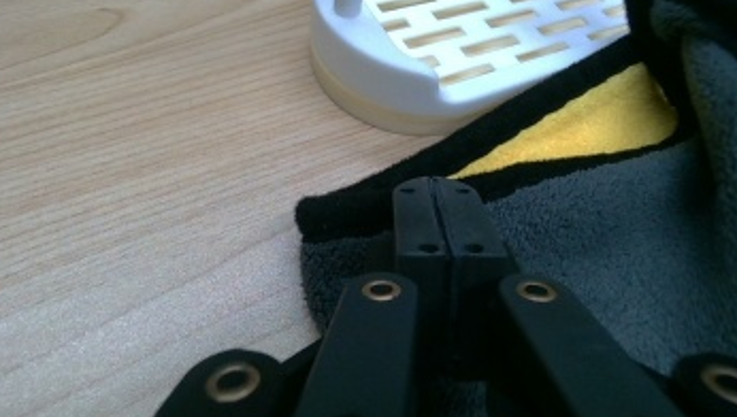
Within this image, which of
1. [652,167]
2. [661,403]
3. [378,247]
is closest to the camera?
[661,403]

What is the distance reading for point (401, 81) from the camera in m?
0.12

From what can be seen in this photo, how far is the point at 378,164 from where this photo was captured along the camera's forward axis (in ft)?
0.43

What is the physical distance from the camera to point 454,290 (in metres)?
0.07

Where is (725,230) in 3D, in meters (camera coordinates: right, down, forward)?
(0.077, 0.005, 0.097)

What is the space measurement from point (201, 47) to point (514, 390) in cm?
13.5

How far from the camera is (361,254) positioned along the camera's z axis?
0.316 feet

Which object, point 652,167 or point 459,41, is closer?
point 652,167

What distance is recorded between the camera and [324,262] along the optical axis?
0.10 metres

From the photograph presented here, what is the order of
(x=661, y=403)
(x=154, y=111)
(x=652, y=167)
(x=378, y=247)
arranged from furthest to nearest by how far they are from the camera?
1. (x=154, y=111)
2. (x=652, y=167)
3. (x=378, y=247)
4. (x=661, y=403)

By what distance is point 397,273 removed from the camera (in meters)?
0.07

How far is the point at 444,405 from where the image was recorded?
82 millimetres

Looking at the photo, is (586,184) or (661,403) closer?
(661,403)

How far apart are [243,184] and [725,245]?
0.11 m

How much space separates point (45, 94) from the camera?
0.13 m

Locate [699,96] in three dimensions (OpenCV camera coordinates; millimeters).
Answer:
(93, -32, 125)

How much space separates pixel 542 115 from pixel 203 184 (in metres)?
0.10

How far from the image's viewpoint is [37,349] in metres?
0.10

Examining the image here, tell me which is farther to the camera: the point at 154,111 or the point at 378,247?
the point at 154,111

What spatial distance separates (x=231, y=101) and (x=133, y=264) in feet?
0.18

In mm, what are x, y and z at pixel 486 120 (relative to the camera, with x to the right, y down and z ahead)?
(34, -26, 131)

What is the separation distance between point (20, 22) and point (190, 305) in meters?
0.11

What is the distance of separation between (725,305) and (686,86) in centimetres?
7.8
